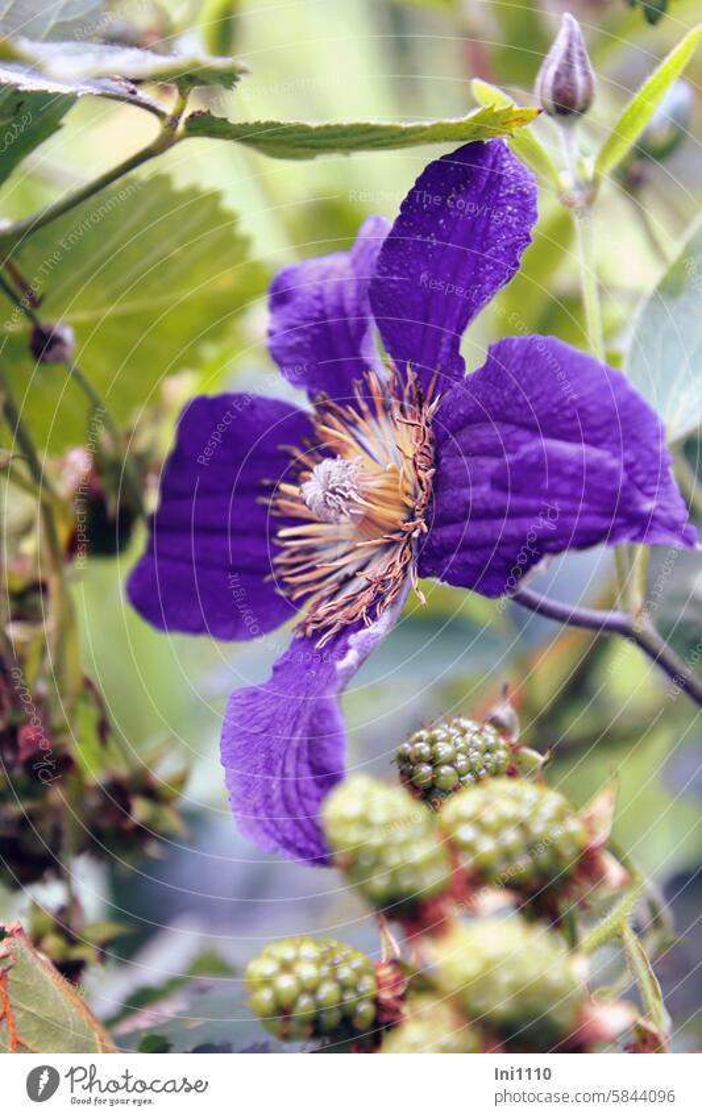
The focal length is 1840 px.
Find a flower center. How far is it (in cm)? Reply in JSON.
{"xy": [357, 505], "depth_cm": 22.9}
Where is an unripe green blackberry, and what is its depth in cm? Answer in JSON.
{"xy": [514, 835], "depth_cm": 19.9}
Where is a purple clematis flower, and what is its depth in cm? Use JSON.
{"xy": [387, 473], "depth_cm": 23.1}
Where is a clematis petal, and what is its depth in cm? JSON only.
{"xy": [545, 466], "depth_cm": 20.0}
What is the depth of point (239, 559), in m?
0.239
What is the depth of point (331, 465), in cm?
22.9
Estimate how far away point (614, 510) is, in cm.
19.4
